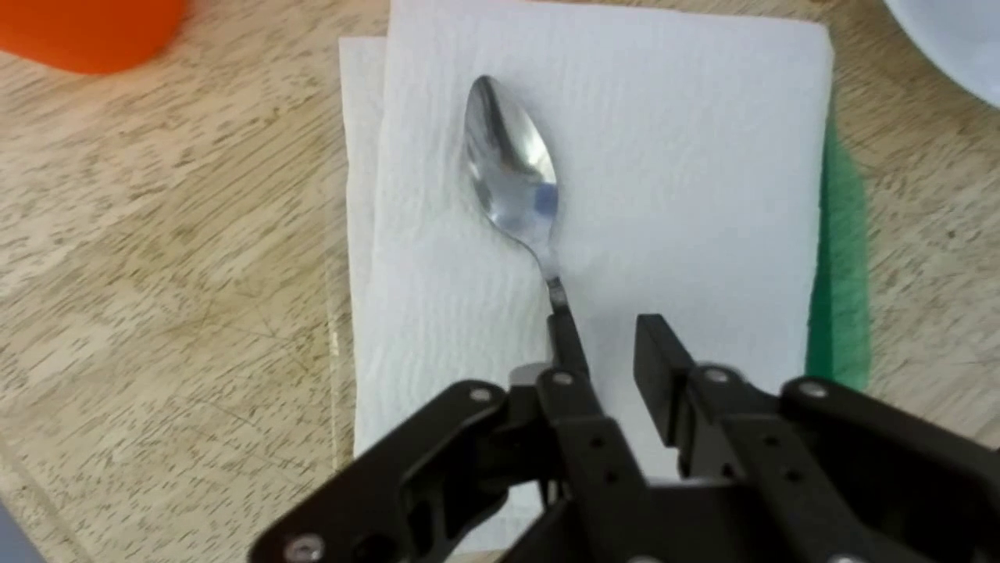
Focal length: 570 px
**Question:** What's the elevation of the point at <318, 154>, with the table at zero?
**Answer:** Its height is 0.0 inches.

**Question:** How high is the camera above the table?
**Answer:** It's 7.6 inches up.

